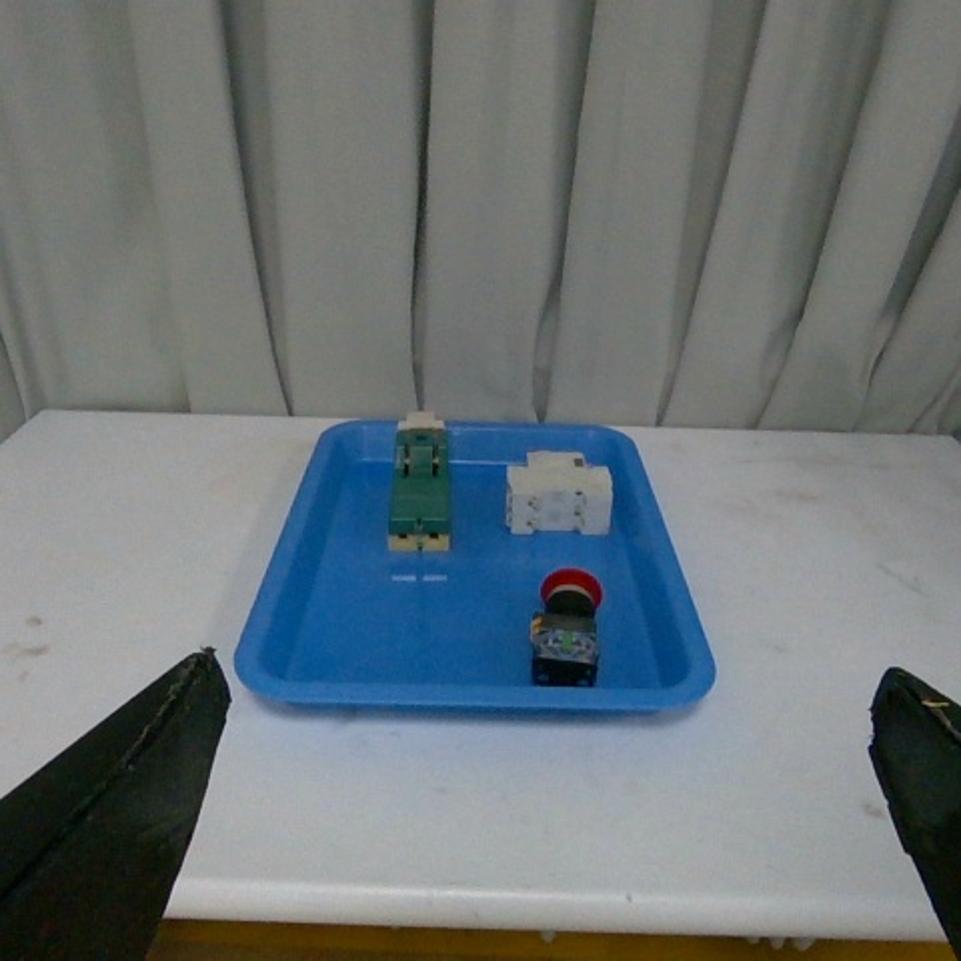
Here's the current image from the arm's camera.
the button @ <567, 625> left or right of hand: right
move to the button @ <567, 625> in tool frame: right: 51 mm, then down: 223 mm, then forward: 278 mm
